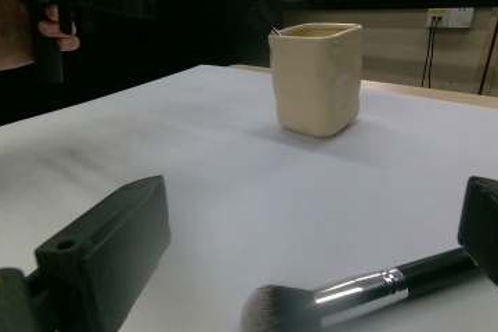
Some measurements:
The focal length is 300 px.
<question>is the cup at x=316, y=49 thinner than 200 millimeters across
(A) No (B) Yes</question>
<answer>(B)</answer>
<question>The cup at x=316, y=49 to the makeup brush at x=282, y=309, how far?
(A) 227 millimeters (B) 357 millimeters</question>
<answer>(A)</answer>
<question>Compare the depth of the cup at x=316, y=49 and the makeup brush at x=282, y=309. Which is farther?
(A) the cup (B) the makeup brush</question>
<answer>(A)</answer>
